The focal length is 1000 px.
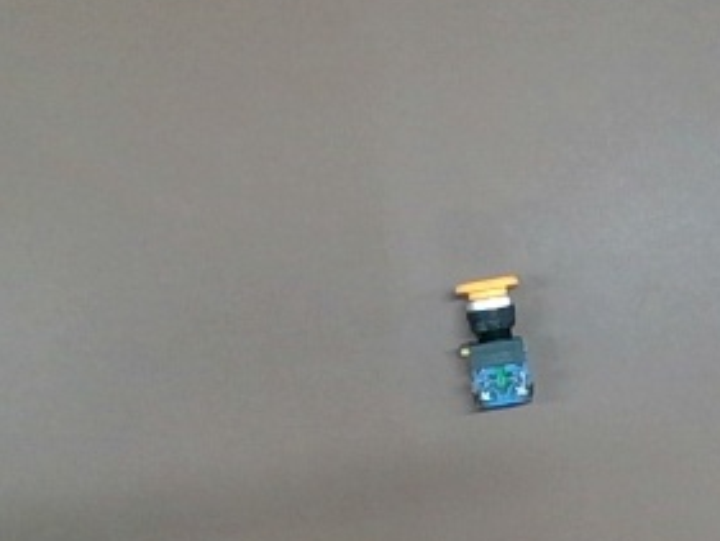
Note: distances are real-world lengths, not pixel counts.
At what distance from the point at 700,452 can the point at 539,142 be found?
21.7 cm

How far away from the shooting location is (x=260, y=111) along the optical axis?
0.652 m

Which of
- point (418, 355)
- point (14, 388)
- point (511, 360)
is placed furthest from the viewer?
point (14, 388)

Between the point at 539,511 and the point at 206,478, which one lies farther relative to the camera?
the point at 206,478

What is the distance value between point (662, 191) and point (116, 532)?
40.8 centimetres

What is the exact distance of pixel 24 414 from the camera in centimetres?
66.8

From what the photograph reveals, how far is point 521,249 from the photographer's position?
615 mm

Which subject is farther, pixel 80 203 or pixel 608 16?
pixel 80 203

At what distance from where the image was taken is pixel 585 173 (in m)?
0.611

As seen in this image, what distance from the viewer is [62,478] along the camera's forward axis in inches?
25.97

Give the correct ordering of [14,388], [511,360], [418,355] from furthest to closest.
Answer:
[14,388]
[418,355]
[511,360]

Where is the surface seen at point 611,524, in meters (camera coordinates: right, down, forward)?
(0.155, 0.157, 0.593)

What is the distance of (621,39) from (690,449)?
259mm

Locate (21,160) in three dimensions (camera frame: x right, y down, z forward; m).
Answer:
(-0.216, -0.070, 0.679)

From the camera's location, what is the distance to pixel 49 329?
66.8 centimetres

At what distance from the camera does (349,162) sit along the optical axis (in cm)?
63.9

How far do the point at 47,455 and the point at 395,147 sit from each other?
29.9 cm

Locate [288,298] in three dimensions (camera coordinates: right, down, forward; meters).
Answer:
(-0.044, 0.019, 0.641)

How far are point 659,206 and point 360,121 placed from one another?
0.196 m

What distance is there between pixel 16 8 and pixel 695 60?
0.438 m

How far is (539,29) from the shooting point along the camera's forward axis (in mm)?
622

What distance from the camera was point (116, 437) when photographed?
655mm
